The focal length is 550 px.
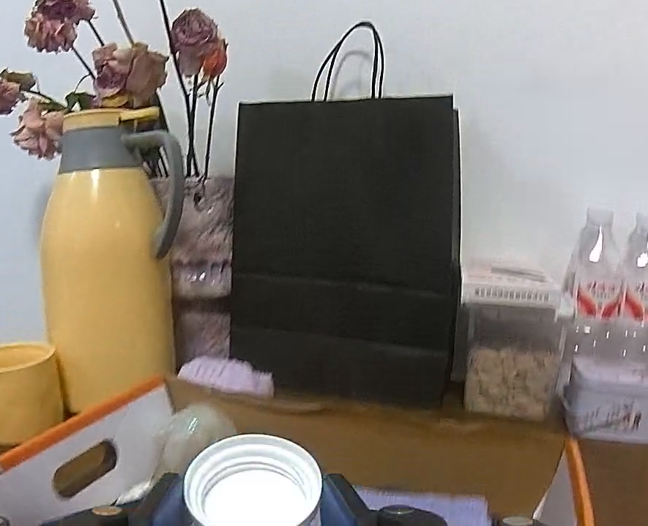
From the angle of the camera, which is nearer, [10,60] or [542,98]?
[542,98]

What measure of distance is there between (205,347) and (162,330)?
0.378 feet

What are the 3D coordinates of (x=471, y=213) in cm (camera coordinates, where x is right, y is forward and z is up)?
(17.8, 64.3, 6.2)

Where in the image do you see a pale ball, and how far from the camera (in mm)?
(198,431), 380 mm

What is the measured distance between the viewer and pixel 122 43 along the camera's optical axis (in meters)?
0.756

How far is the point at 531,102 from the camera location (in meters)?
0.603

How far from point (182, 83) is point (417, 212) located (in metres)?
0.284

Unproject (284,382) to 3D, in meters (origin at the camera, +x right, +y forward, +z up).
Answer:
(-0.045, 0.617, -0.137)

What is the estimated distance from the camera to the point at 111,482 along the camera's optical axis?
0.346 meters

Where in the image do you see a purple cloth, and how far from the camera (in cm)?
(466,515), 24.7 cm

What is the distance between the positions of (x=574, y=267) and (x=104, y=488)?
1.739 ft

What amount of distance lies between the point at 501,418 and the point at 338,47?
467 millimetres

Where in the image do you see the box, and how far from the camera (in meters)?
(81,442), 0.331 meters

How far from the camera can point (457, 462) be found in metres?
0.356

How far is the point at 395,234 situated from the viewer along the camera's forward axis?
560 millimetres

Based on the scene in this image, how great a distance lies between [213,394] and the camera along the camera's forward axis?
1.366ft

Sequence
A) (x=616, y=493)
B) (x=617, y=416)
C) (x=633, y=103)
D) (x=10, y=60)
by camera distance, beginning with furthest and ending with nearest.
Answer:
(x=10, y=60)
(x=633, y=103)
(x=617, y=416)
(x=616, y=493)

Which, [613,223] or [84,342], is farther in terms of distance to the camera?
[613,223]

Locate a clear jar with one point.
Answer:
(506, 355)

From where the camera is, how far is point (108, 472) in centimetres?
34.7

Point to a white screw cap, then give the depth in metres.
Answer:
[252,497], 0.131 metres

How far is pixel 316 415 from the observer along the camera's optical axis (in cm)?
39.1
